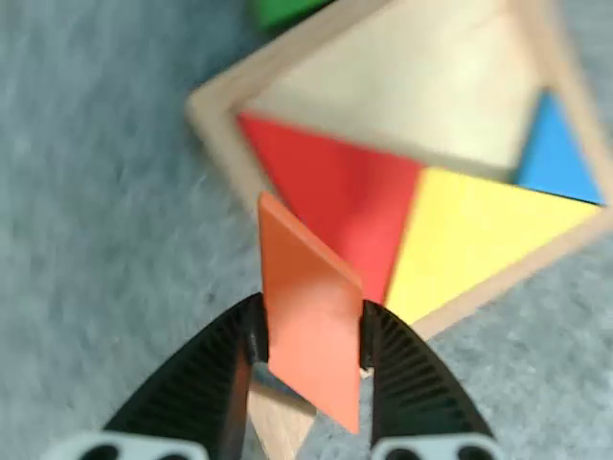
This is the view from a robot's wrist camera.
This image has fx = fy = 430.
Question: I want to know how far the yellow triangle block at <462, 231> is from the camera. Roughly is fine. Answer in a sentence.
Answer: It's 6 in away.

